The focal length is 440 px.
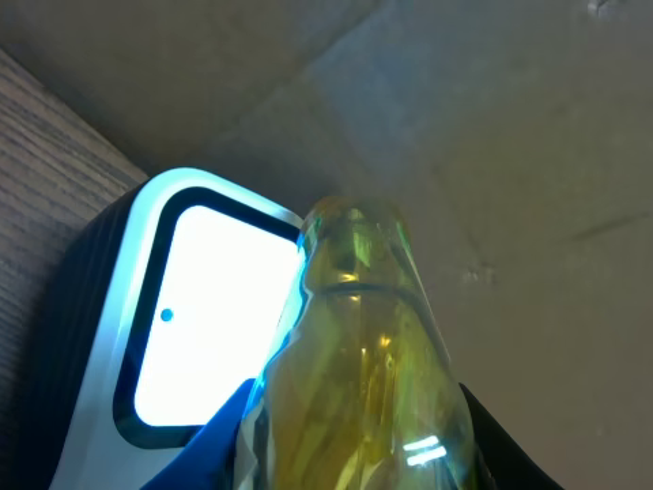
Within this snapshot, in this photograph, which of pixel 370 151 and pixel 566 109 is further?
pixel 370 151

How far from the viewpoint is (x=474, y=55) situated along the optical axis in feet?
0.544

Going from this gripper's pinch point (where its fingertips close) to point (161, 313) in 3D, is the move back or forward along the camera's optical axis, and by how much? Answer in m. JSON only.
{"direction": "forward", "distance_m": 0.048}

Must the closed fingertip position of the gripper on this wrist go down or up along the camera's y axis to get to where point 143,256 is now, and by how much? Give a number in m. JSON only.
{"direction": "up", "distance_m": 0.031}

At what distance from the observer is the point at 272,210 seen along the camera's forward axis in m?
0.172

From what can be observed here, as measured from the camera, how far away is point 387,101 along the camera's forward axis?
0.624ft

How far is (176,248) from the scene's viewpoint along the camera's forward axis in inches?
5.78

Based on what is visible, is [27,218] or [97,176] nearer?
[27,218]

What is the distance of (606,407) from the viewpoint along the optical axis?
0.986ft

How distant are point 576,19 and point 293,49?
0.110 metres

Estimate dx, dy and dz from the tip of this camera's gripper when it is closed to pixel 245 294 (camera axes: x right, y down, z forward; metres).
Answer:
(-0.037, -0.017, 0.068)

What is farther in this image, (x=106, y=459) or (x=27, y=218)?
(x=27, y=218)

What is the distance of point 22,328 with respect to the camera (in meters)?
0.185

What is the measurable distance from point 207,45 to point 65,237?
4.22 inches

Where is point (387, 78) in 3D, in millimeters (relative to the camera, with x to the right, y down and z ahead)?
(26, -70, 183)

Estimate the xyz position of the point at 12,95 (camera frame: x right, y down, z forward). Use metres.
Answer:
(-0.144, -0.069, 0.216)

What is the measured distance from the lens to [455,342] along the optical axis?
0.295 m

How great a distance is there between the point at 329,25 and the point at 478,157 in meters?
0.085

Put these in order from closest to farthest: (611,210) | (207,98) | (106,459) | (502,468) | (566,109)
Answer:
1. (502,468)
2. (106,459)
3. (566,109)
4. (611,210)
5. (207,98)

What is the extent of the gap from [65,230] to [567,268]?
246 mm

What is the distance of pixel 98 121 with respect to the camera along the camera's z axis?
0.241 metres

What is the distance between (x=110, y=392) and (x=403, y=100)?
15.2 centimetres

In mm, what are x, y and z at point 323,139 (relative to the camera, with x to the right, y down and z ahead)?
(-1, -51, 214)

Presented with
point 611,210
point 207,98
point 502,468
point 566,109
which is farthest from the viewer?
point 207,98

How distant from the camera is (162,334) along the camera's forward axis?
0.470ft

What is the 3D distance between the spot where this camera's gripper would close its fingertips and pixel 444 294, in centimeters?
18.1

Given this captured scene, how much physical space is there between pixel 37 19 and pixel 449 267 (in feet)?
0.782
